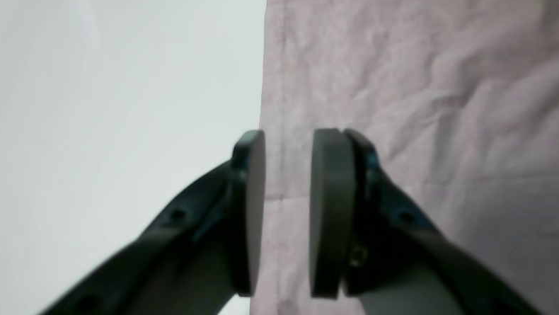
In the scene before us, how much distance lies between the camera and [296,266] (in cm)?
18.7

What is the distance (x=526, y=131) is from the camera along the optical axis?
179mm

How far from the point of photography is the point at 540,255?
157mm

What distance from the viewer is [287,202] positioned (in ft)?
0.66
